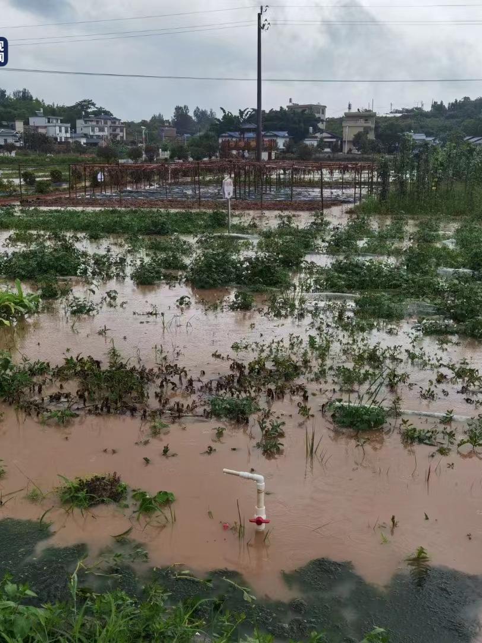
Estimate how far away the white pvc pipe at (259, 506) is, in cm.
411.9
